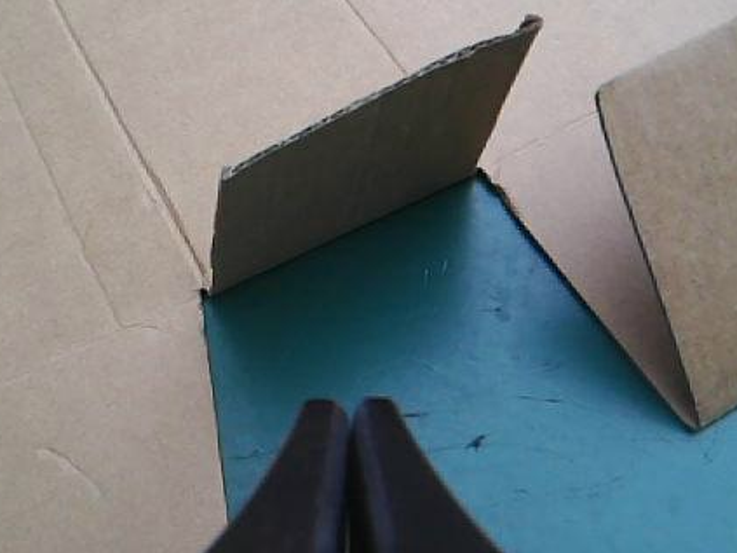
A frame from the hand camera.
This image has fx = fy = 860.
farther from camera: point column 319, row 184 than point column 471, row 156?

no

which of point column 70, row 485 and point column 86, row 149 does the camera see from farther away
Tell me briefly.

The farther one is point column 86, row 149.

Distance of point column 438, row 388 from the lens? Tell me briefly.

That's 25.1 cm.

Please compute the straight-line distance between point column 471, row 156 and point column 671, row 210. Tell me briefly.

approx 6.3 cm

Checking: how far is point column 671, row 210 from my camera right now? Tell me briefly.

It's about 23.1 cm away.

